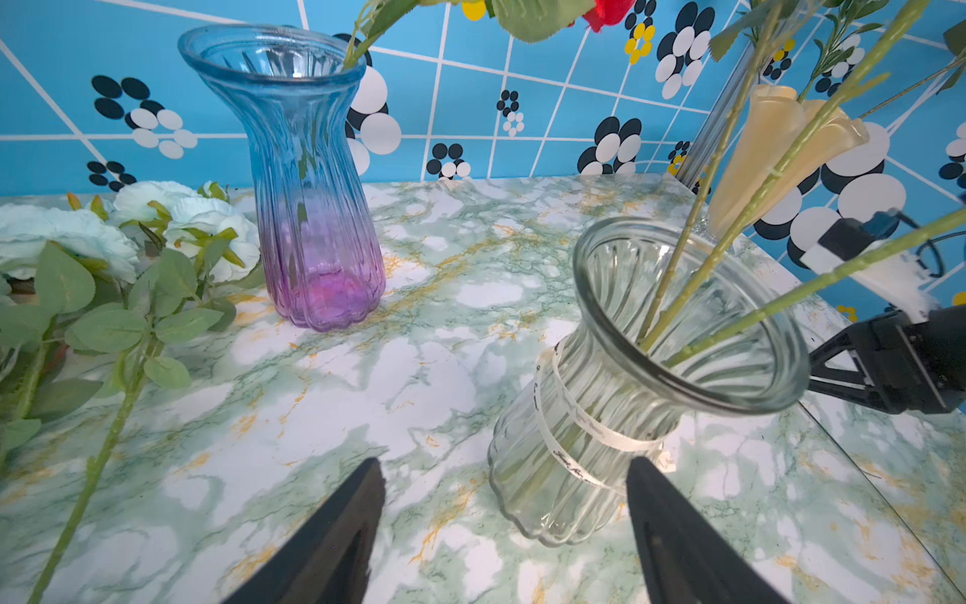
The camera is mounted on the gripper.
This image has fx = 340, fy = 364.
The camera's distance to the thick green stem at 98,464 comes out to 21.3 cm.
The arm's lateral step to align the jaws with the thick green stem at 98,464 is 25.3 cm left.
